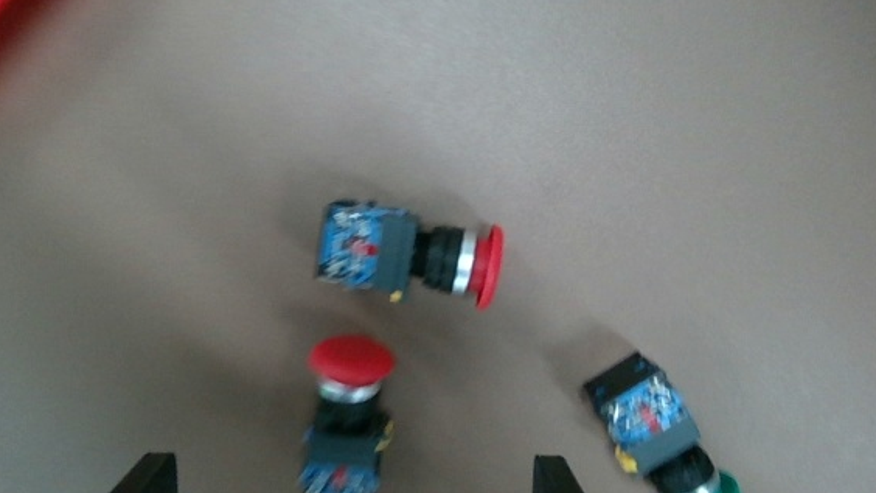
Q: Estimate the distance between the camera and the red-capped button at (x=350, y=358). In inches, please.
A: Roughly 10.8 inches from the viewpoint.
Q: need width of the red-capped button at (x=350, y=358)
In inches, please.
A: Looks like 1.4 inches.
